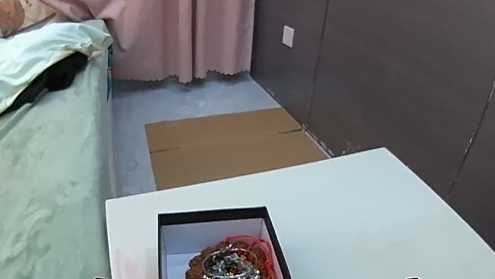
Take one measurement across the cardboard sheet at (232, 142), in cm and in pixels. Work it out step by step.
Real span ≈ 67.3 cm
Edge pixels: (150, 157), (303, 130)
Span in pixels = √((303 - 150)² + (157 - 130)²) = 155 px
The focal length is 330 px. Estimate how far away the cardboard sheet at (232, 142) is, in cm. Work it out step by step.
Distance = focal length · real span / span in pixels = 330 · 67.3 / 155 = 143.3 cm
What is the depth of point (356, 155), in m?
0.51
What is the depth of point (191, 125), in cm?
144.4
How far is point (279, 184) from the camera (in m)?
0.44
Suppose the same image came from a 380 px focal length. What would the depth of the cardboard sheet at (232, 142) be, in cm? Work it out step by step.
Distance = focal length · real span / span in pixels = 380 · 67.3 / 155 = 165.0 cm
